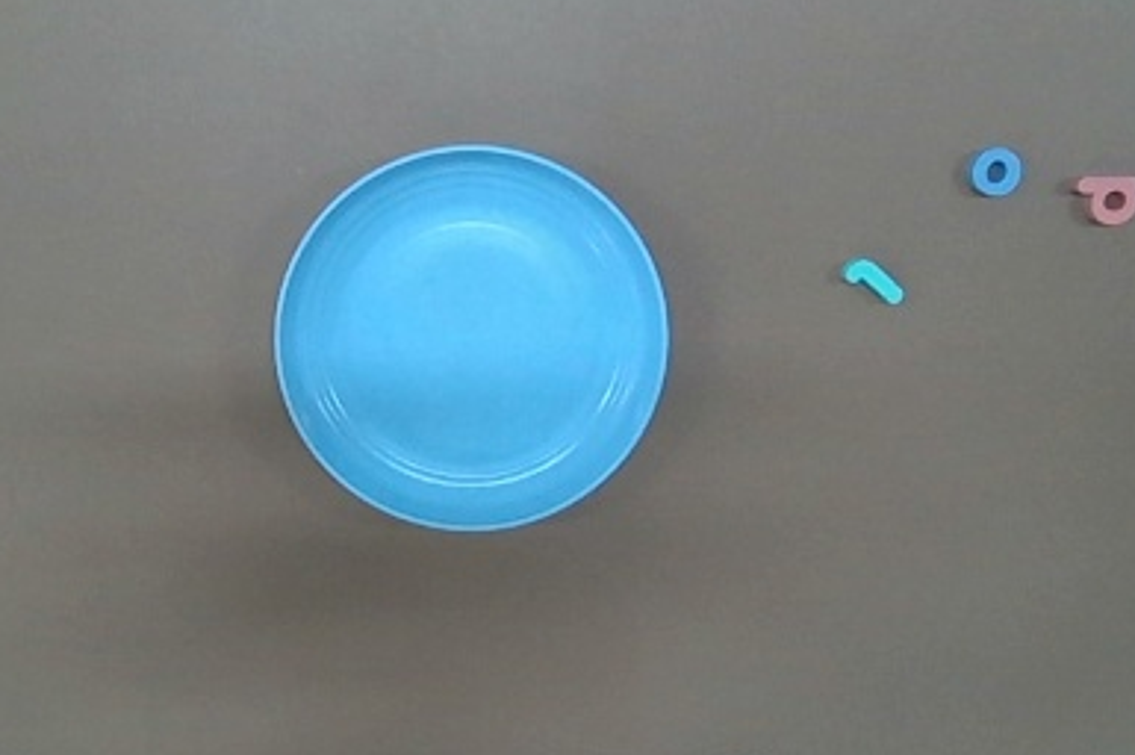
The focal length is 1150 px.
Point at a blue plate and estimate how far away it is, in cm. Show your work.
Pixel: (473, 340)
Opposite edges: (333, 475), (606, 202)
Apparent span = √((606 - 333)² + (475 - 202)²) = 386 px
Actual span ≈ 19.6 cm
Depth = focal length × actual span / apparent span = 1150 × 19.6 / 386 = 58.4 cm
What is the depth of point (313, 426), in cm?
58.6
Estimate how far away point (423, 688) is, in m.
0.64
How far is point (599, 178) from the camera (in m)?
0.58
